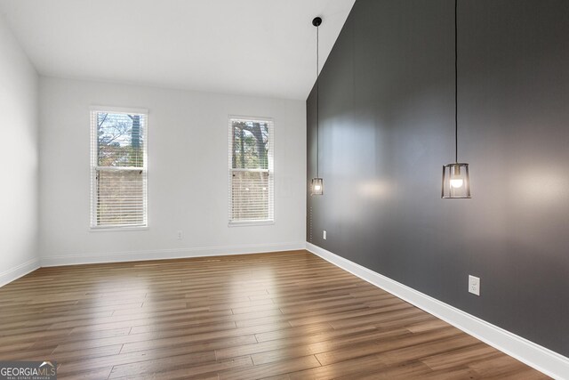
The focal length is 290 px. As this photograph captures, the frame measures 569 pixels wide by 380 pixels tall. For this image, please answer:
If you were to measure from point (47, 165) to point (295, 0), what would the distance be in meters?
4.10

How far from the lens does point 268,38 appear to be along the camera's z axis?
4.04 m

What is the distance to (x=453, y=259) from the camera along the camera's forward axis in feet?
7.83

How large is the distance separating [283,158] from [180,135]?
1792 millimetres

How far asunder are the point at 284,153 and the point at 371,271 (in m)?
2.66

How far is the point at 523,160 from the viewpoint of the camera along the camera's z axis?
1884 millimetres

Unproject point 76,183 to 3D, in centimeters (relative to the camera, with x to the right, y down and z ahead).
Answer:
(-308, -9, 430)

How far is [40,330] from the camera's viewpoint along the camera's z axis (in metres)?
2.27

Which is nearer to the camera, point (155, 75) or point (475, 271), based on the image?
point (475, 271)

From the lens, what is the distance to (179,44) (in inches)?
156

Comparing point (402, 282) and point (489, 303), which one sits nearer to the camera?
point (489, 303)

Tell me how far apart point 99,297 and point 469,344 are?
3.35 meters

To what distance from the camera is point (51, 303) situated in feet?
9.35

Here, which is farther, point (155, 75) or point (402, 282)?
point (155, 75)

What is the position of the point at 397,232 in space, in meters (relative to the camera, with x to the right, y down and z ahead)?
(1.17, 0.44, 3.02)

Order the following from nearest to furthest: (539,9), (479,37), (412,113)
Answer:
1. (539,9)
2. (479,37)
3. (412,113)

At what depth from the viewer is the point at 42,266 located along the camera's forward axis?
4.19 m

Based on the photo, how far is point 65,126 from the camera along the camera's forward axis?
426cm

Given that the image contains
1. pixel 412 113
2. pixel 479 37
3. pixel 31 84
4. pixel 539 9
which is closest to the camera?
pixel 539 9

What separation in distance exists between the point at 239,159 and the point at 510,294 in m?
4.08

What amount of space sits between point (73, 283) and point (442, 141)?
425cm

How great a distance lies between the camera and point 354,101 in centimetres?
383

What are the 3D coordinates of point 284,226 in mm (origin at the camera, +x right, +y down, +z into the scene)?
(-8, 665, 5316)
